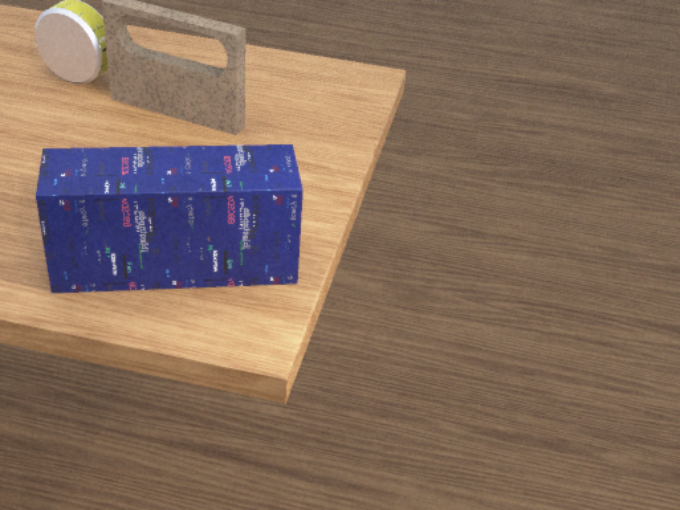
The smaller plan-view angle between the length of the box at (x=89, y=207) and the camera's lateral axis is 9 deg.
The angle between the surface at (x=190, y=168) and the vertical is 90 deg.
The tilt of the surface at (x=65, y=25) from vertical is 0 deg.
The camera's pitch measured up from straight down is 54 deg.
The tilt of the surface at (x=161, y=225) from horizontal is 90 deg.
